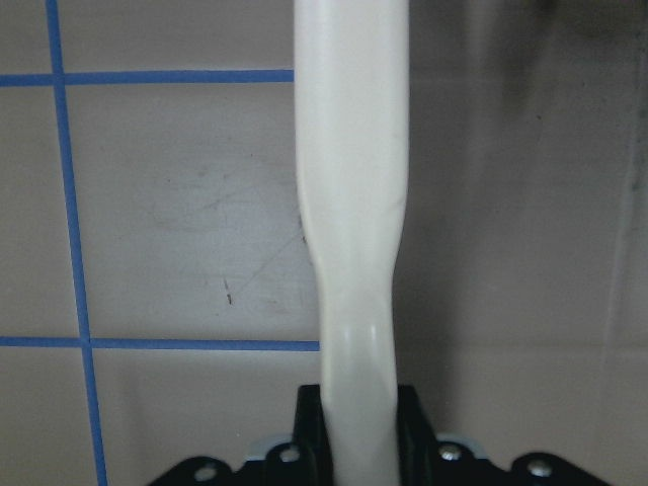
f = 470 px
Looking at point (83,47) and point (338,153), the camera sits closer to point (338,153).
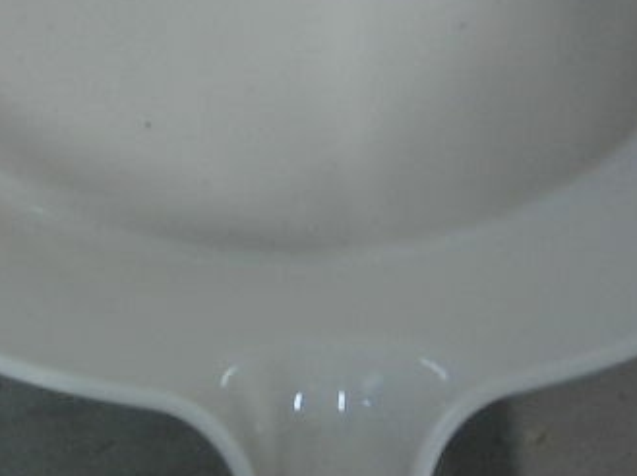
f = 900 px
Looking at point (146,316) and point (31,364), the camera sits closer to point (31,364).
